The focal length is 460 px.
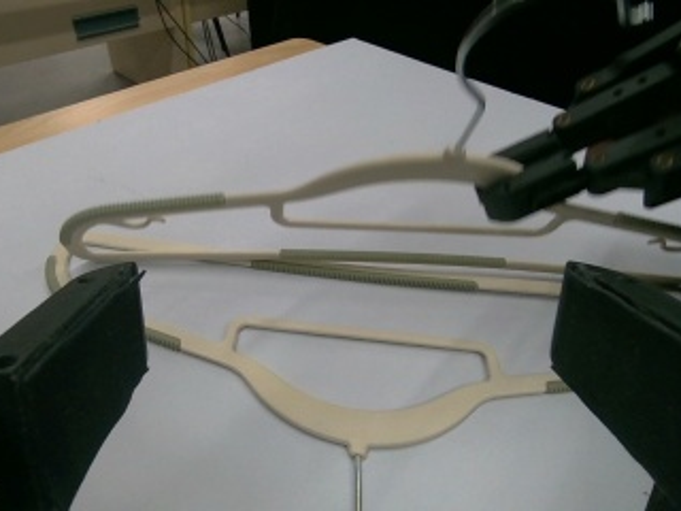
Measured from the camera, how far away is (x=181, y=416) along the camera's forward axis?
224 millimetres

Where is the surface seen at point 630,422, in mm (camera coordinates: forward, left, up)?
(79, -47, -27)

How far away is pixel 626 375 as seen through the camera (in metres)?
0.08

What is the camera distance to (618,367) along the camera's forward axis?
8.1 centimetres

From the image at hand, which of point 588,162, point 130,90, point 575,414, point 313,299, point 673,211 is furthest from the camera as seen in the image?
point 130,90

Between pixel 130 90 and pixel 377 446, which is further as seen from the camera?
pixel 130 90

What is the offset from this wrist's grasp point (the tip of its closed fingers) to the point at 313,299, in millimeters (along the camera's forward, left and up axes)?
(178, 17, -20)

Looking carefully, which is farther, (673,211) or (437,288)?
(673,211)

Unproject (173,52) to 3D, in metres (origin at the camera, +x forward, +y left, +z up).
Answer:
(1.621, 0.606, 0.737)

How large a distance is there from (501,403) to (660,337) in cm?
19.3

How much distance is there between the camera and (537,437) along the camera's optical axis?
23.8 cm

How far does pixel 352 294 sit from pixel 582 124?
0.505 ft

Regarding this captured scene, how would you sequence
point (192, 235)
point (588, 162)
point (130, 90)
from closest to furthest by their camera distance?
point (588, 162)
point (192, 235)
point (130, 90)

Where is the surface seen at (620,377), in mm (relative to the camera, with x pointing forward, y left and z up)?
(80, -46, -20)

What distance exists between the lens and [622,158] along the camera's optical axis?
0.646 feet

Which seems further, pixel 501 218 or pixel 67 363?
pixel 501 218

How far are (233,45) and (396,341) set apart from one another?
1973mm

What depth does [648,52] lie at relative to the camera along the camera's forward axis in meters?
0.22

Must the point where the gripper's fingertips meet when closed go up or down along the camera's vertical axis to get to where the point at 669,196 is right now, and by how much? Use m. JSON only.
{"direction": "up", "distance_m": 0.031}

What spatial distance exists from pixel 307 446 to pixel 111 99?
1.546 feet

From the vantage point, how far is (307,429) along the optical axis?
0.735ft

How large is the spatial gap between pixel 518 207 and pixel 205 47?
1.81 metres

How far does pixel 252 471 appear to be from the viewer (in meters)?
0.21

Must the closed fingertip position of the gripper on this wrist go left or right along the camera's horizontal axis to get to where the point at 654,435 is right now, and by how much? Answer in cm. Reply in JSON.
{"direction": "right", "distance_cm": 4.8}

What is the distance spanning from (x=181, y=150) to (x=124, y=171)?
0.06 m

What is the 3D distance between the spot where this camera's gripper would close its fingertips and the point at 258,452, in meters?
0.14

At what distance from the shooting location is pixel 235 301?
0.927 feet
